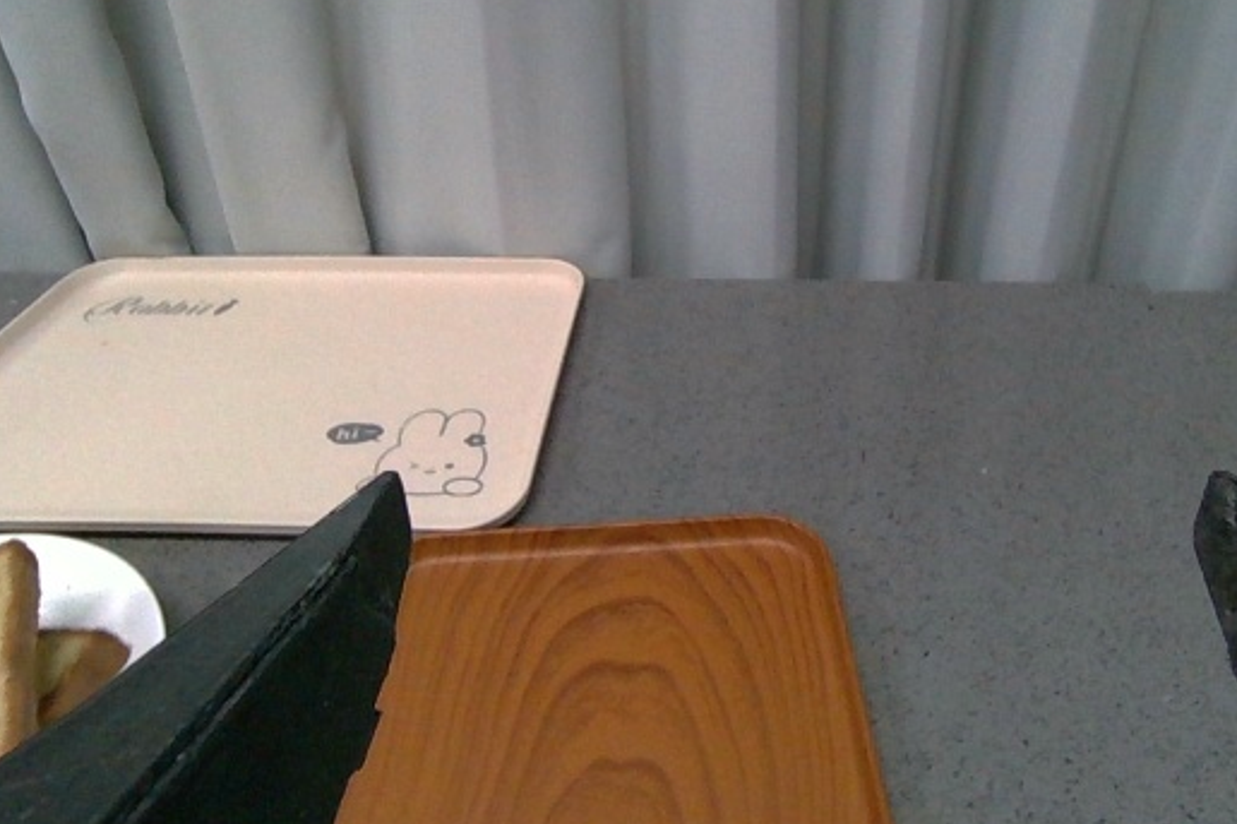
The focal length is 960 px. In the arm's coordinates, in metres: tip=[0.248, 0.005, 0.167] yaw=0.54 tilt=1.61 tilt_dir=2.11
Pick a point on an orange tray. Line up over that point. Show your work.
Orange tray: pixel (608, 678)
Spot straight below the gripper: below the image
Gap right in the image ≈ -0.058 m
Gap up in the image ≈ 0.204 m
Image right, in the arm's axes = (cos(yaw), sin(yaw)) = (cos(0.54), sin(0.54)) = (0.858, 0.514)
Image up, in the arm's axes = (-sin(yaw), cos(yaw)) = (-0.514, 0.858)
Move = gap right × image right + gap up × image up = -0.058 × (0.858, 0.514) + 0.204 × (-0.514, 0.858) = (-0.155, 0.145) m
Target = tip + move = (0.248, 0.005) + (-0.155, 0.145) = (0.093, 0.150) m
Length of the move = √((-0.155)² + 0.145²) = 0.212 m
Lined up before moving (within 0.02 m)? 0.212 ≥ 0.02, so no
